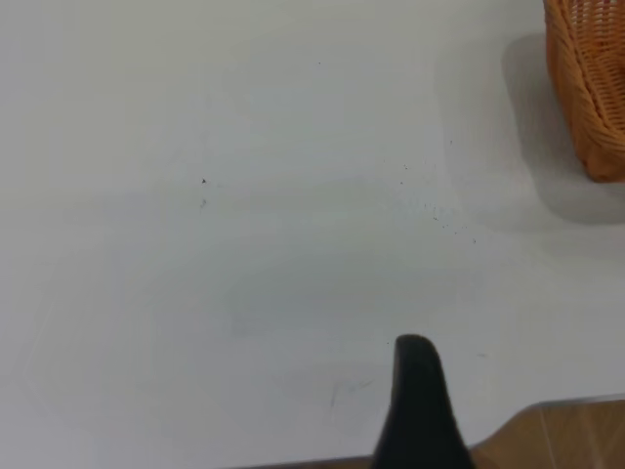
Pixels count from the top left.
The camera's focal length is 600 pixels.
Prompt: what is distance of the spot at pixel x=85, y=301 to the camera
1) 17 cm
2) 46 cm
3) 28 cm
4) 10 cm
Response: 2)

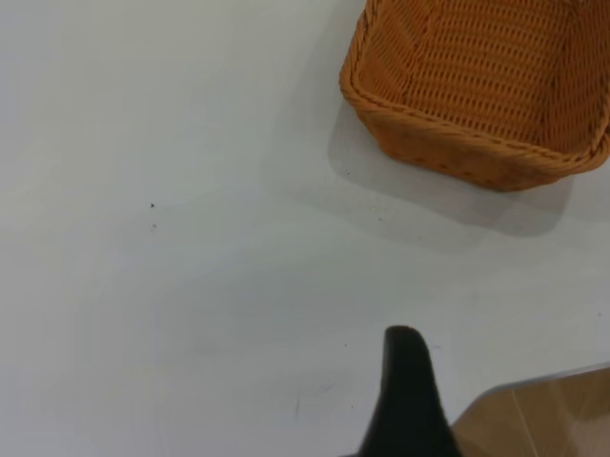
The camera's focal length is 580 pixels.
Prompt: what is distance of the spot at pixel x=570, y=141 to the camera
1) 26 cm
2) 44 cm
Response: 2)

